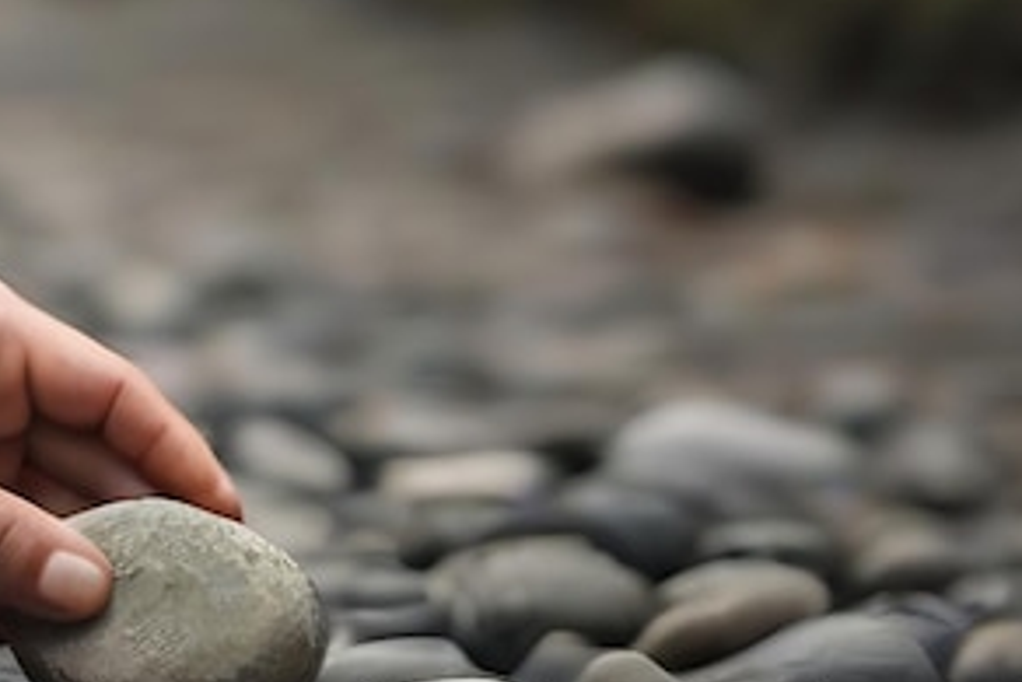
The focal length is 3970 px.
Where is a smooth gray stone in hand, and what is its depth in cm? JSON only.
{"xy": [180, 627], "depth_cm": 94.2}
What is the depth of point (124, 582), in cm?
95.0
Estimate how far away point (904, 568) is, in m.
1.16
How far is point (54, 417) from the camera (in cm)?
101.3
